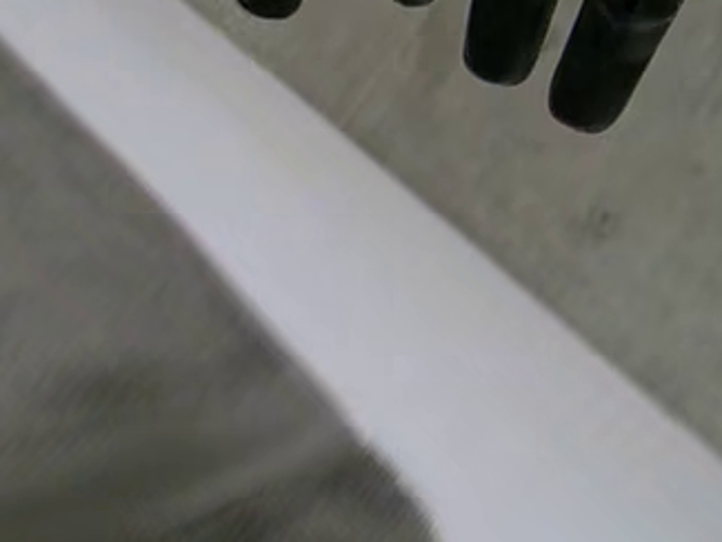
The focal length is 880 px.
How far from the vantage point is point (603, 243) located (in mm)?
656

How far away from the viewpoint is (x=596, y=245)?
0.659 meters

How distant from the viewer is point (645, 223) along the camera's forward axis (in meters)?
0.643

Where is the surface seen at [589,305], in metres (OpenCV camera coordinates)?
(0.165, 0.026, 0.665)

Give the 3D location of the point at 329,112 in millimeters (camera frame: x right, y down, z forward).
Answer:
(-27, -132, 741)

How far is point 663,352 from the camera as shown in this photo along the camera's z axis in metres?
0.646

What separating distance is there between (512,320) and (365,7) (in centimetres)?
28.4

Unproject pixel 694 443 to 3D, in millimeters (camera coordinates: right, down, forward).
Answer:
(227, 119, 629)

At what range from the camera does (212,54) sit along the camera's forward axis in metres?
0.702

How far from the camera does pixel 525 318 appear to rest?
63.0 cm

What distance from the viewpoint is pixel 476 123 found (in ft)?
2.256

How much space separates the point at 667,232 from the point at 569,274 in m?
0.072

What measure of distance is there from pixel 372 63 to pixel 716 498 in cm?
40.4

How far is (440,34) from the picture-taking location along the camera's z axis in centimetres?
69.3

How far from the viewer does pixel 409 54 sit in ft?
2.316
